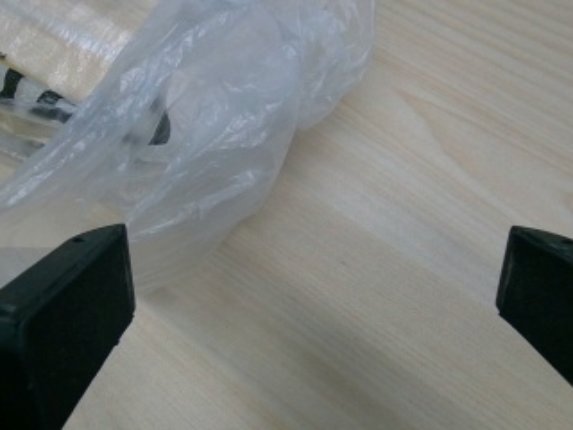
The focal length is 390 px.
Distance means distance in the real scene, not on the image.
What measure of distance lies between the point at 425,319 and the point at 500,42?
0.149 m

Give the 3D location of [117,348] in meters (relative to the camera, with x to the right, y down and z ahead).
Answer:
(-0.067, 0.053, 0.152)

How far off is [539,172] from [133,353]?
19.4 cm

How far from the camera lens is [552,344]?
0.081 metres

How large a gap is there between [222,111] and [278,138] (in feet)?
0.071

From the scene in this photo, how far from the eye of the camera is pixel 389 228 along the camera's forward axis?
0.557ft

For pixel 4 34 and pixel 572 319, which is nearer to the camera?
pixel 572 319

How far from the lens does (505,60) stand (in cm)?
19.9

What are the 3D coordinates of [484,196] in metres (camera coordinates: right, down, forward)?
(0.089, -0.008, 0.175)

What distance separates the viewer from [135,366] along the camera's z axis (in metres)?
0.151

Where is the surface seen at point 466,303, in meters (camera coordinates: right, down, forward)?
(0.074, 0.036, 0.161)

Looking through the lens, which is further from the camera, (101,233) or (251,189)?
(251,189)

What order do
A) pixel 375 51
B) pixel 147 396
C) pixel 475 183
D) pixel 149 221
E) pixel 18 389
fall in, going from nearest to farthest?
1. pixel 18 389
2. pixel 149 221
3. pixel 147 396
4. pixel 475 183
5. pixel 375 51

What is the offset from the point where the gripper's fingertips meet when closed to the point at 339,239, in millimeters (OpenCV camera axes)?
(16, 4, 56)

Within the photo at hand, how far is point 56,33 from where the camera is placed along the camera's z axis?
19.3 cm

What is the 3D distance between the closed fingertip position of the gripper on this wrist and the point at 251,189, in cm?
4.0

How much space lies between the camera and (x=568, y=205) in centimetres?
17.5

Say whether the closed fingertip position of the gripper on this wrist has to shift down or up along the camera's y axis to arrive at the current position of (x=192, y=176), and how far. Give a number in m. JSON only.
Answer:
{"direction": "up", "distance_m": 0.019}

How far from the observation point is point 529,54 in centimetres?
20.0

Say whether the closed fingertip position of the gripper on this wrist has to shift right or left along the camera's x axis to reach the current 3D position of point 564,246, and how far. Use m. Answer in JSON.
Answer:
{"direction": "right", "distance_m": 0.049}

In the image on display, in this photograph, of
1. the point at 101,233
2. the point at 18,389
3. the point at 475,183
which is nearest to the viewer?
the point at 18,389

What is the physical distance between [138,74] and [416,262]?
5.14 inches

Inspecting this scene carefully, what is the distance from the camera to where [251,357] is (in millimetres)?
153

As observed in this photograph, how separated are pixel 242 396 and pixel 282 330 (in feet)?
0.094

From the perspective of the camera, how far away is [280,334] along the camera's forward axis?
0.511 feet

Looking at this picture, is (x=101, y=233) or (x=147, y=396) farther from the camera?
(x=147, y=396)

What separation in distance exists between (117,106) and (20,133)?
8.2 cm
